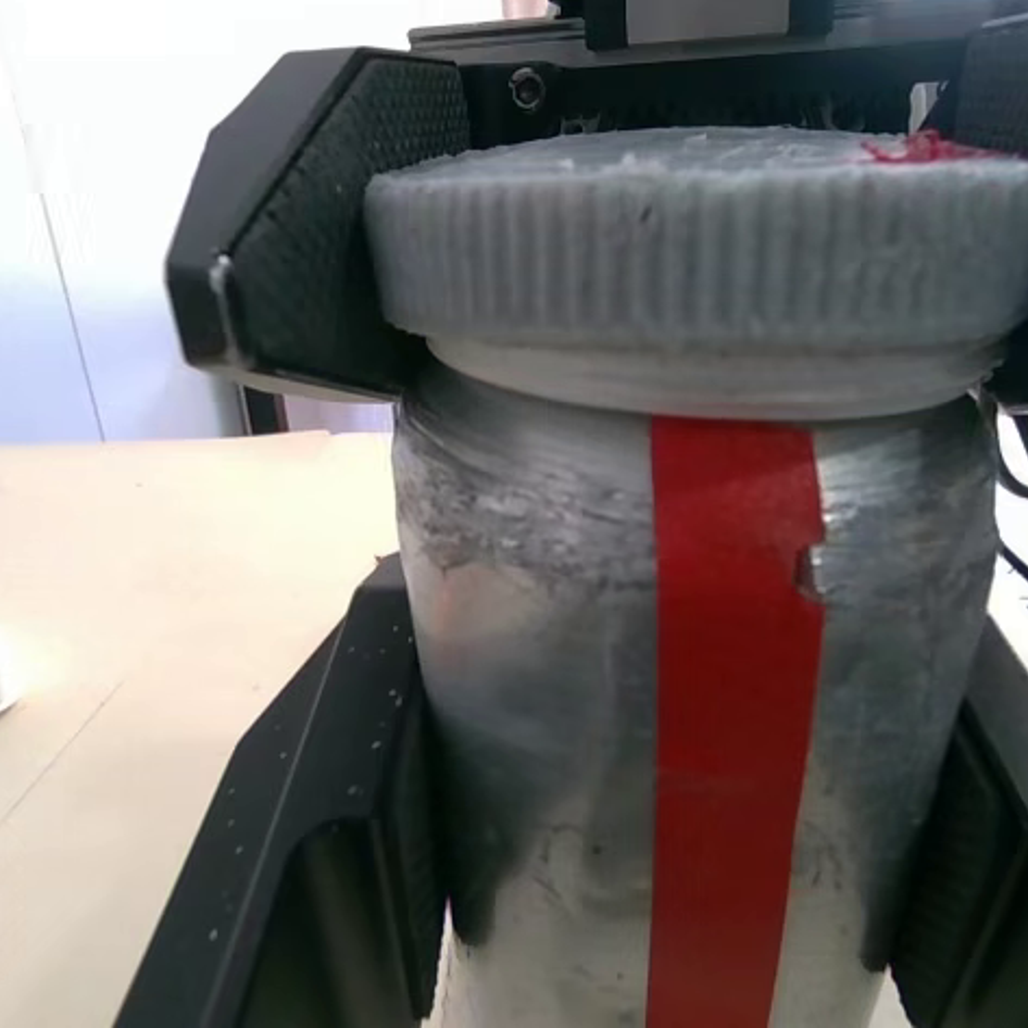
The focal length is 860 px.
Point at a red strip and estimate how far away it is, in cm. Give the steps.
Position in the image: (740, 516)
Opposite edges: (658, 722), (810, 724)
Size in pixels = sqrt((810 - 658)^2 + (724 - 722)^2) = 152 px
Physical size ≈ 1.0 cm
Distance = focal length * physical size / size in pixels = 860 * 1.0 / 152 = 5.7 cm
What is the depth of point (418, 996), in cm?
6.7
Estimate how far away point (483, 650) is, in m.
0.06
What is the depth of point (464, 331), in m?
0.06
